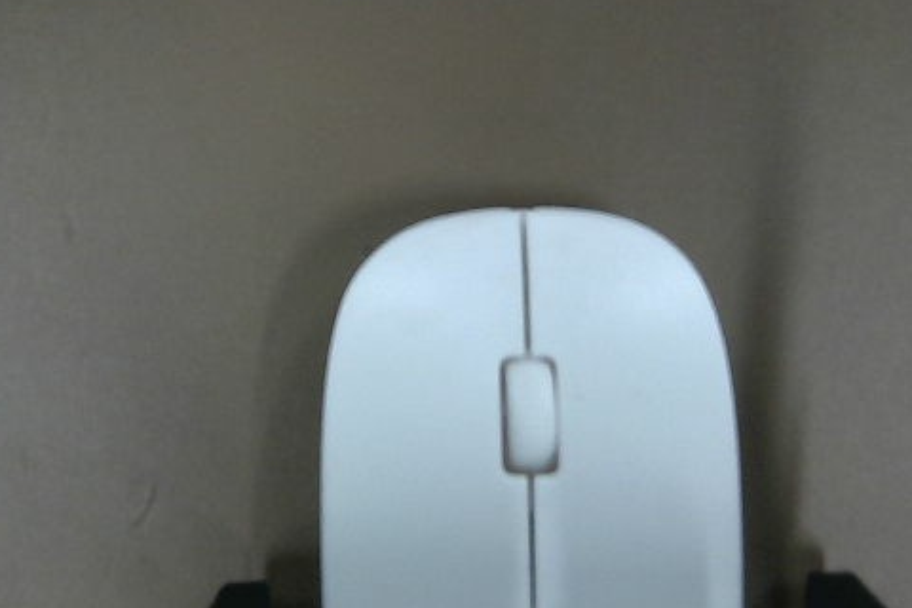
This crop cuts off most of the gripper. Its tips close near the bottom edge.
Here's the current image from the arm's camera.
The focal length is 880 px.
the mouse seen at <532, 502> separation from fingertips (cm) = 5
